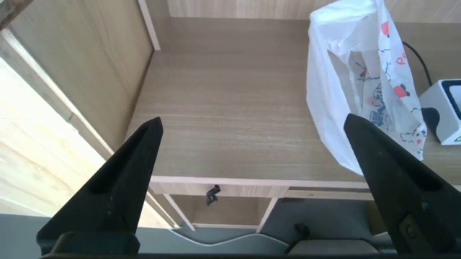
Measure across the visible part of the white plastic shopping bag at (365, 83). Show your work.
Physical size ~ 20.1 cm
Opposite edges: (307, 100), (409, 71)
Size in the image = sqrt((409 - 307)**2 + (100 - 71)**2) = 106 px
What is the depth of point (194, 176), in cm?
39.4
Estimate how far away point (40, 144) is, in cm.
38.0
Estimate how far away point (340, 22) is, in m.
0.480
